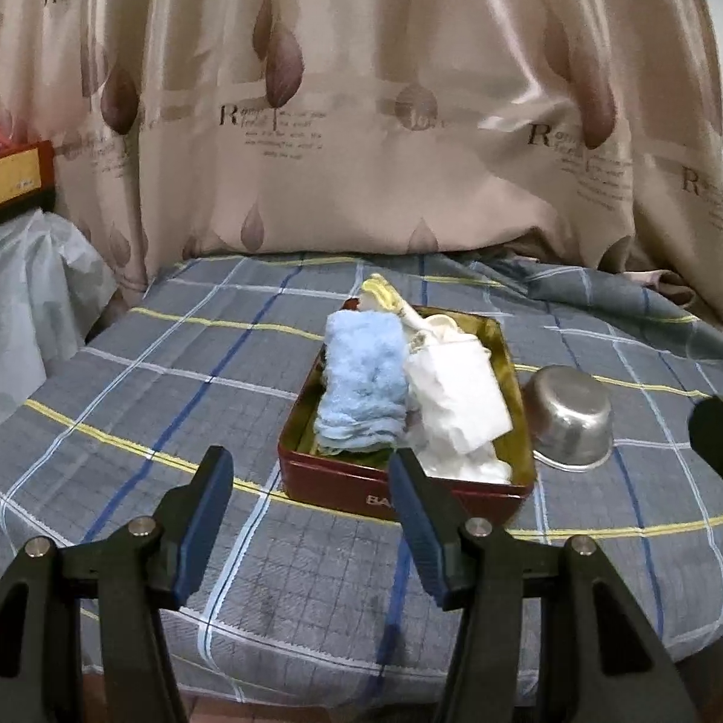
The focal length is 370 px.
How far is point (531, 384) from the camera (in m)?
0.306
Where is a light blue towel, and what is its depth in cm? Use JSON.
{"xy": [361, 413], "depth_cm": 27.3}
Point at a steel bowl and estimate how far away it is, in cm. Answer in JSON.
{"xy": [566, 407], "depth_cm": 26.8}
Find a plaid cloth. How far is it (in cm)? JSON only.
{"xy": [297, 601], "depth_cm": 18.8}
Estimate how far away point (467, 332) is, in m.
0.395
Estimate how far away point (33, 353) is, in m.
0.668
